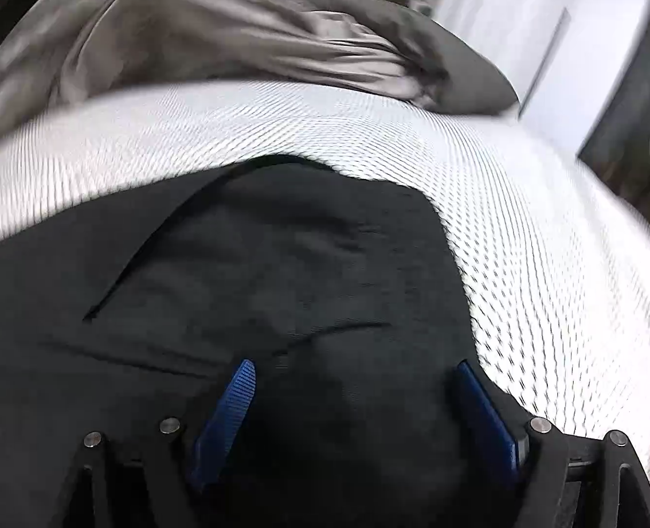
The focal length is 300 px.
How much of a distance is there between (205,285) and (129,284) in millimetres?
45

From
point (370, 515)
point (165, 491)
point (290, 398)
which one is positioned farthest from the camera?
point (290, 398)

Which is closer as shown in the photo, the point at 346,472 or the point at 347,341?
the point at 346,472

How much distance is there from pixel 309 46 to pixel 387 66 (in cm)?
15.5

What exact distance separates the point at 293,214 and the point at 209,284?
0.200 ft

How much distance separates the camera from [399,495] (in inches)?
2.90

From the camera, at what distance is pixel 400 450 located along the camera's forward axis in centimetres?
8.7

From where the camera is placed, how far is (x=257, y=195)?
172 mm

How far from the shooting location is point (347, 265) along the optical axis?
0.148 metres

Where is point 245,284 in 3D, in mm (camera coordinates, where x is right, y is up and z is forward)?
(-37, -9, 136)

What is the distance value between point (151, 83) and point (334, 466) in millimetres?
617

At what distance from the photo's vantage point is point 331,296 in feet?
0.441

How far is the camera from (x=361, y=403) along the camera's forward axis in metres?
0.100

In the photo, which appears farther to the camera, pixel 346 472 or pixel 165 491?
pixel 346 472

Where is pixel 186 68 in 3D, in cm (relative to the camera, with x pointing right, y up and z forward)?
(-25.5, 35.1, 41.0)

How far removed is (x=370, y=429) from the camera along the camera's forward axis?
0.092 meters

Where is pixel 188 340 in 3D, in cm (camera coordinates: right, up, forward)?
(-5.8, -3.1, 11.4)

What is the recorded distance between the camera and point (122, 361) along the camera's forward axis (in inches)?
4.05

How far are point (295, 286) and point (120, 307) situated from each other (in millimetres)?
89

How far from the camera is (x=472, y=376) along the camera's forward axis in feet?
0.304

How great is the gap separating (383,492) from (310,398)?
43mm

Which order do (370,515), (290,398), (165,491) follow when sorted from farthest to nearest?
(290,398), (370,515), (165,491)
